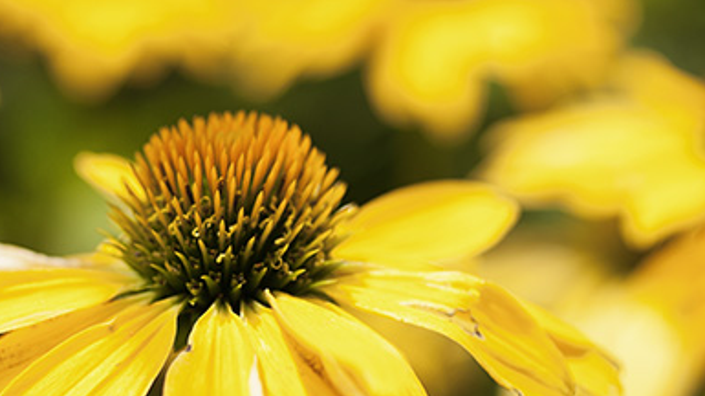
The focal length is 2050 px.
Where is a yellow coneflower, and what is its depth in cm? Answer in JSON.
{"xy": [242, 329], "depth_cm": 23.5}
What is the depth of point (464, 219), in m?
0.26
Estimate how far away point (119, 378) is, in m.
0.23
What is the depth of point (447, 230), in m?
0.26
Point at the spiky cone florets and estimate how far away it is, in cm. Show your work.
Position in the image: (231, 211)
Opposite edges: (114, 219), (341, 202)
Apparent size = sqrt((341 - 114)**2 + (219 - 202)**2) = 228 px
Actual size ~ 2.8 cm
Depth = focal length * actual size / apparent size = 2050 * 2.8 / 228 = 25.2 cm
